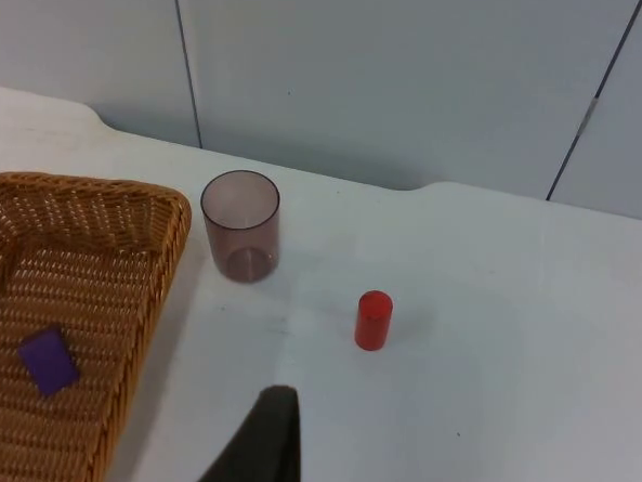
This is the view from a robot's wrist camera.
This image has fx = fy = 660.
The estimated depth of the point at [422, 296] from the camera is 25.5 inches.
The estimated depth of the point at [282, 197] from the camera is 28.4 inches.
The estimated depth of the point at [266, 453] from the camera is 3.5 inches.
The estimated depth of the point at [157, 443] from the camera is 21.4 inches.
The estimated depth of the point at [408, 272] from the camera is 26.2 inches.
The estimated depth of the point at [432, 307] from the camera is 25.2 inches.
